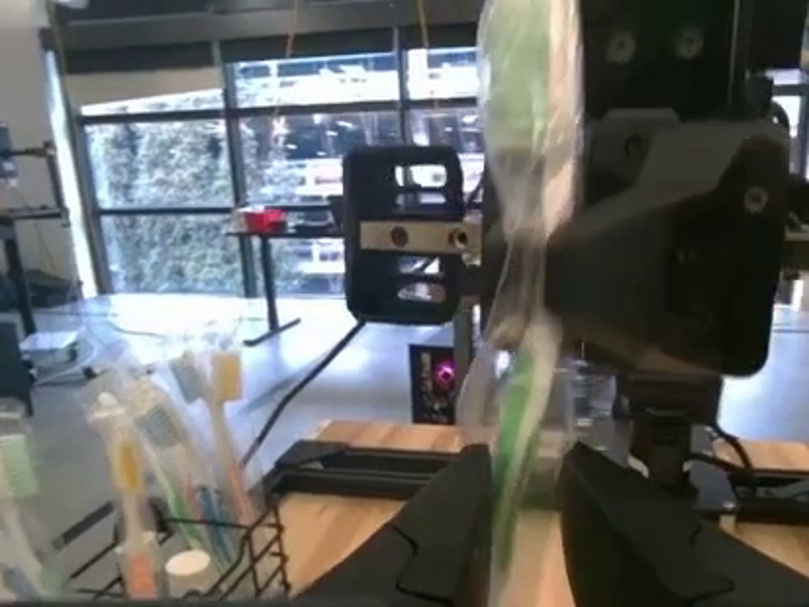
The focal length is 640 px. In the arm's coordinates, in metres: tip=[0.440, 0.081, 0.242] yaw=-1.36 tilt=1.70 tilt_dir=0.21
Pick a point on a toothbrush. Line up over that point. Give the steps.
Toothbrush: at (8, 465)
Where the gripper would land: (531, 466)
Gap right in the picture ~ -0.220 m
Gap up in the picture ~ 0.161 m
Picture right, in the arm's axes = (cos(yaw), sin(yaw)) = (cos(-1.36), sin(-1.36)) = (0.209, -0.978)
Picture up, in the arm's axes = (-sin(yaw), cos(yaw)) = (0.978, 0.209)
Move = gap right * picture right + gap up * picture up = -0.220 * (0.209, -0.978) + 0.161 * (0.978, 0.209) = (0.111, 0.249) m
Target = tip + move = (0.440, 0.081) + (0.111, 0.249) = (0.551, 0.330) m
Distance to move = sqrt(0.111**2 + 0.249**2) = 0.273 m
Lined up to begin with (within 0.02 m)? 0.273 >= 0.02, so no
